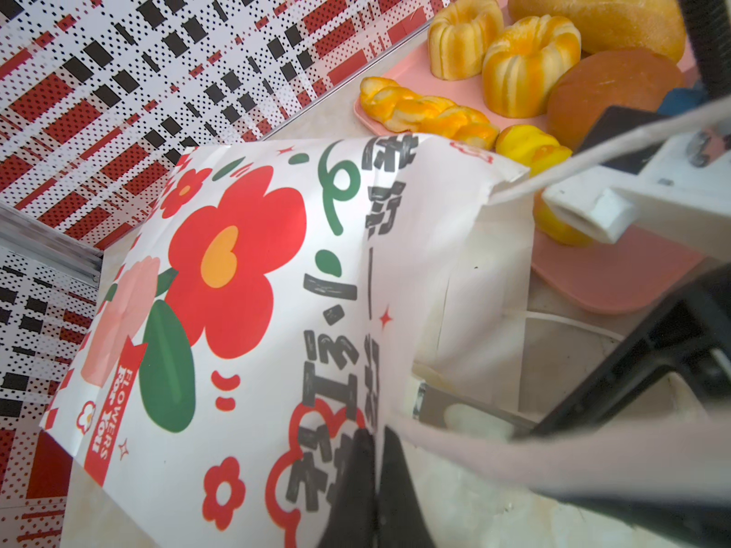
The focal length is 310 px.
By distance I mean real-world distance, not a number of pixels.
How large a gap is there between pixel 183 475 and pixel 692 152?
8.78 inches

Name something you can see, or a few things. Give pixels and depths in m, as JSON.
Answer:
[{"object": "paper bag", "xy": [239, 332], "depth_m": 0.138}]

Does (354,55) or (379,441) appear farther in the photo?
(354,55)

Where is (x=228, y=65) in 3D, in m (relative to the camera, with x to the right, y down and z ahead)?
(-0.195, -0.278, 0.443)

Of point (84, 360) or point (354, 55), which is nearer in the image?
point (84, 360)

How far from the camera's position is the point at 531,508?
0.584 feet

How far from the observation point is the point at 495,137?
0.283 meters

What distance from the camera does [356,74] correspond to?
1.645 feet

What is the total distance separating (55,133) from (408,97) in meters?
0.460

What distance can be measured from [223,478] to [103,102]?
503 mm

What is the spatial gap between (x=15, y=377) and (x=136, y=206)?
10.35 inches

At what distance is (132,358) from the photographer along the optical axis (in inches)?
6.42

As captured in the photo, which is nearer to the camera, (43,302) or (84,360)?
(84,360)

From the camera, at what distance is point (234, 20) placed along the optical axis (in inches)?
16.22

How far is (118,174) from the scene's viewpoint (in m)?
0.477

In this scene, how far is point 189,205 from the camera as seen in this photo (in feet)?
0.648

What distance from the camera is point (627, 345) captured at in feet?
0.303

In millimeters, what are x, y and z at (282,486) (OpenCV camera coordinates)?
(-29, 69, 108)
